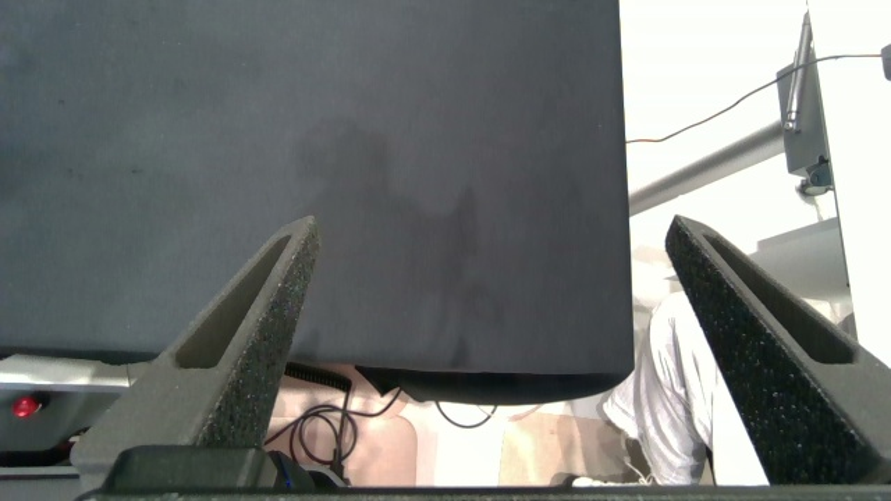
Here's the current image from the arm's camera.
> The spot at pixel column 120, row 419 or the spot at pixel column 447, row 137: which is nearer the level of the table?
spot at pixel column 447, row 137
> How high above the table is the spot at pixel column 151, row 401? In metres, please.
0.223
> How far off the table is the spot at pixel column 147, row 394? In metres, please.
0.222
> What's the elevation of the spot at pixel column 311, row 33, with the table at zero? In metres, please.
0.000
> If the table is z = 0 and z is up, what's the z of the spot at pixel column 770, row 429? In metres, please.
0.240
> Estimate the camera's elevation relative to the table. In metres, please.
0.308
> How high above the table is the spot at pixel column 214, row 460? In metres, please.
0.235
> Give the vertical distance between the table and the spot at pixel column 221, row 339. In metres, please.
0.210
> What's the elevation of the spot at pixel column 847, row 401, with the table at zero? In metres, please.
0.256
